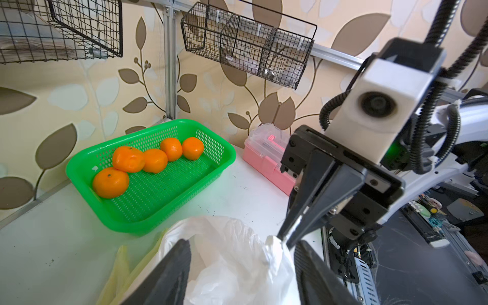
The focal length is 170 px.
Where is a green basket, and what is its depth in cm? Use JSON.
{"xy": [79, 164], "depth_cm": 39.5}
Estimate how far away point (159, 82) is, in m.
0.699
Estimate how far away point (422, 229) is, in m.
0.619
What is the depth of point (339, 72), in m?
0.570
